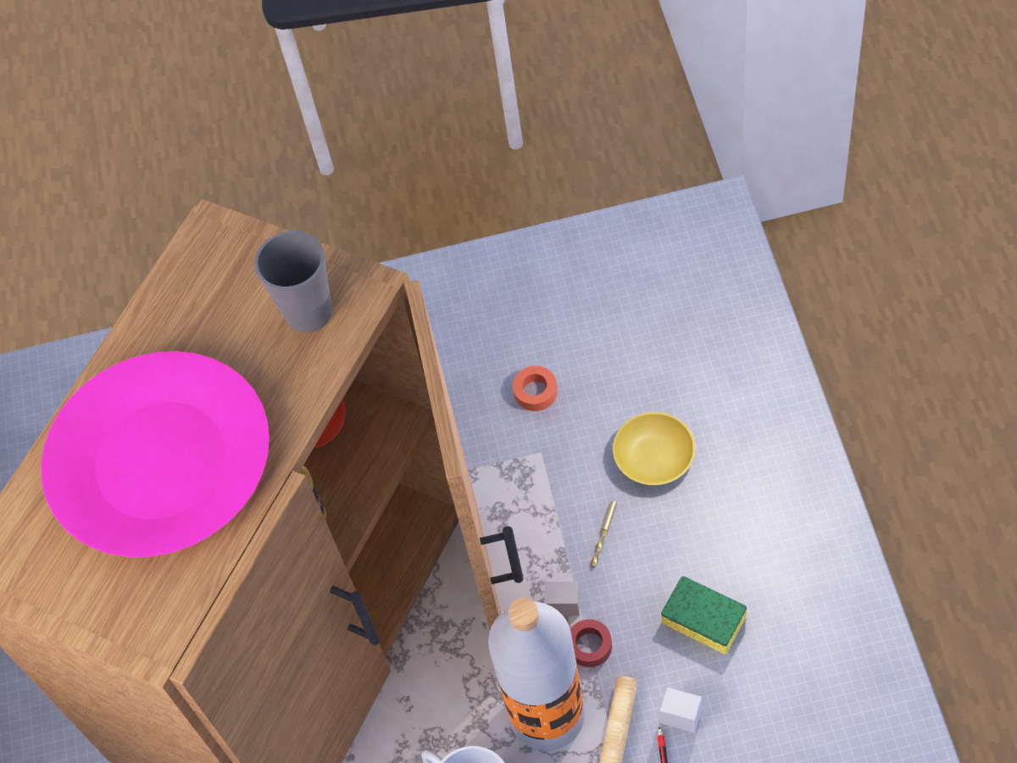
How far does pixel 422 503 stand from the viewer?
85.40 inches

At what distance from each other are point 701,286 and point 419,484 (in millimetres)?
470

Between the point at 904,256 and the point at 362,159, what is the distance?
1075 millimetres

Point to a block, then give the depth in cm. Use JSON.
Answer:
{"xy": [680, 710], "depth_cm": 197.8}

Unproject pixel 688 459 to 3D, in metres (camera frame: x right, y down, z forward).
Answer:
(0.223, 0.097, 2.164)

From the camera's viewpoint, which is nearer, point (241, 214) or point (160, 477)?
point (160, 477)

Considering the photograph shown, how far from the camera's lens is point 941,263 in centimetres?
323.3

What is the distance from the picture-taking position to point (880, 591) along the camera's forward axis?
81.59 inches

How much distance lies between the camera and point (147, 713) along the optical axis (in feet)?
5.514

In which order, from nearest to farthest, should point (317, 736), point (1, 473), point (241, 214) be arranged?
point (241, 214), point (317, 736), point (1, 473)

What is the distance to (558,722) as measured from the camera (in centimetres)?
194.3

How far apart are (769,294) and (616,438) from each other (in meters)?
0.301

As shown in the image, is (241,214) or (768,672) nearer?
(241,214)

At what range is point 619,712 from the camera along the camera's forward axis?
2.003m

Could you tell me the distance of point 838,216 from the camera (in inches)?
130.17

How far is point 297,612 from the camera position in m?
1.735

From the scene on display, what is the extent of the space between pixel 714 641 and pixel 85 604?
0.772 m

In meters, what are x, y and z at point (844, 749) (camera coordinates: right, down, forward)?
(0.381, 0.417, 1.982)
